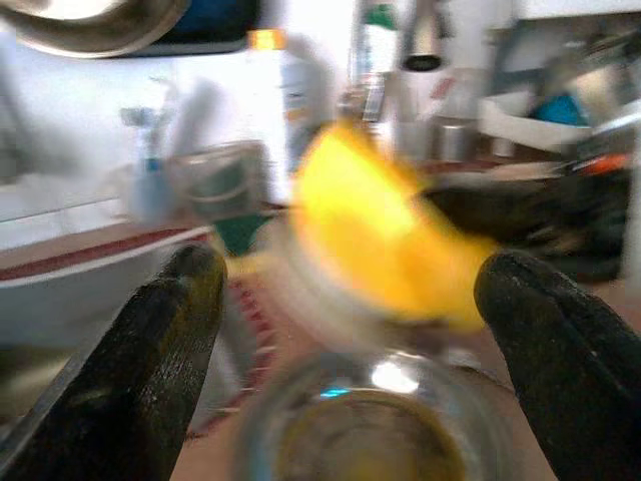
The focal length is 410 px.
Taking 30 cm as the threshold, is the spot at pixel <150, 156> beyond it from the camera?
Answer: Yes.
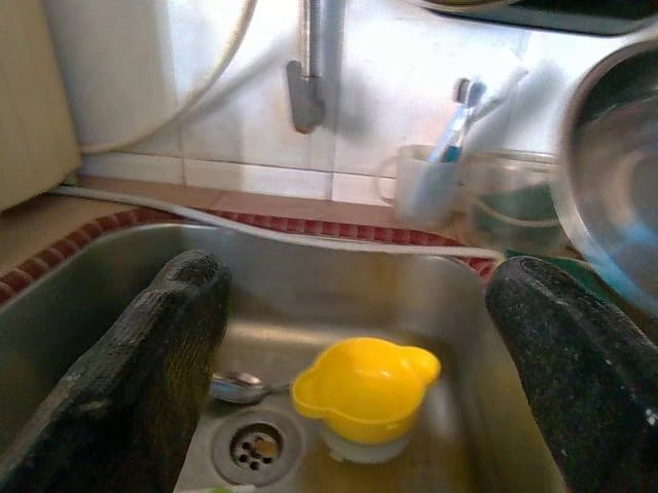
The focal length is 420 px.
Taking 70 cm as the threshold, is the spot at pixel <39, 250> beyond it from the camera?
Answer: No.
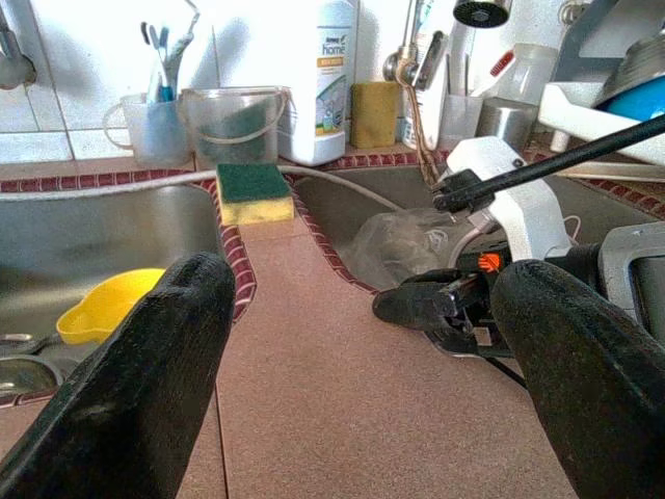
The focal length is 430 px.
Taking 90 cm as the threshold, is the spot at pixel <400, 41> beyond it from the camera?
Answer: No.
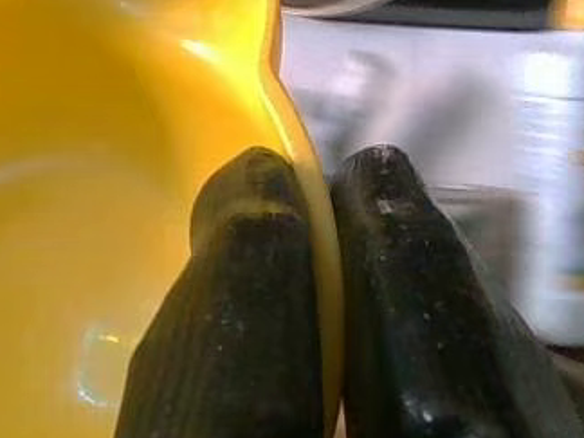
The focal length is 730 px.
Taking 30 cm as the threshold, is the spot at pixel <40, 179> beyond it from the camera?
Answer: No.
